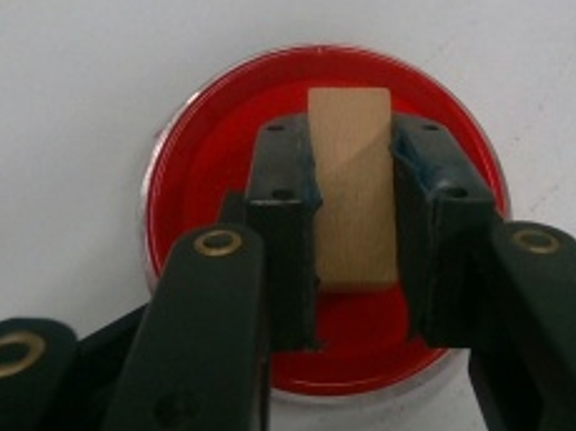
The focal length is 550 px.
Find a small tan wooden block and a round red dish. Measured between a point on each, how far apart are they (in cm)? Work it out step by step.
Small tan wooden block: at (349, 111), depth ≈ 10.5 cm
Round red dish: at (366, 359), depth ≈ 11.0 cm
Gap in the image plane ≈ 4.9 cm
Depth gap = 11.0 − 10.5 = 0.5 cm
Distance = √(gap in the image plane² + depth gap²) = √(4.9² + 0.5²) = 4.9 cm
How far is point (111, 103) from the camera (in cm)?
13.5
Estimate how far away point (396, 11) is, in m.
0.145
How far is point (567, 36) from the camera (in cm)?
14.6
